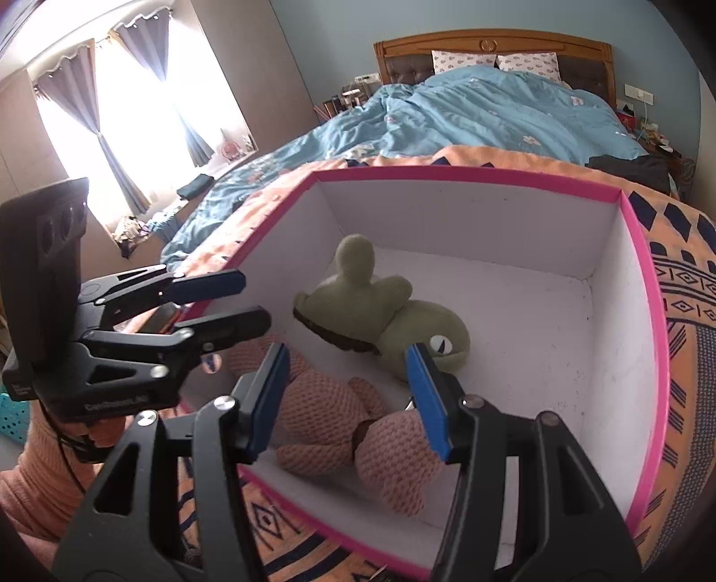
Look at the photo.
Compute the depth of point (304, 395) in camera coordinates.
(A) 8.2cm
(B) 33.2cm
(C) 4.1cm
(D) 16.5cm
D
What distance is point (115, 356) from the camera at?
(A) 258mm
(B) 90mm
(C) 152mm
B
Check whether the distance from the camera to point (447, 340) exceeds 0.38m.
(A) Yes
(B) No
B
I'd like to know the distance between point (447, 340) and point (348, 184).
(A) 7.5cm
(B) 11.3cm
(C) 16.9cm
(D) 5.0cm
C
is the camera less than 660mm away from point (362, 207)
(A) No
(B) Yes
B
